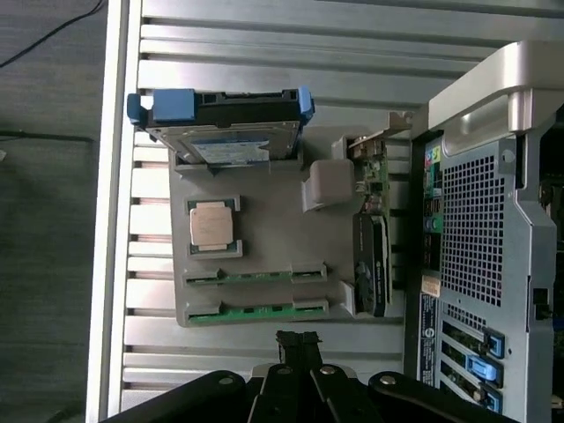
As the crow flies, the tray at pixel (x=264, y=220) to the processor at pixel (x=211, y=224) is 2.2 inches.
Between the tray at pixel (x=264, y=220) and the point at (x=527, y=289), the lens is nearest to the point at (x=527, y=289).
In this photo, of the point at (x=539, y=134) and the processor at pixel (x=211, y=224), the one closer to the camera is the point at (x=539, y=134).
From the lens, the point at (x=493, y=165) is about 10.0 inches away.
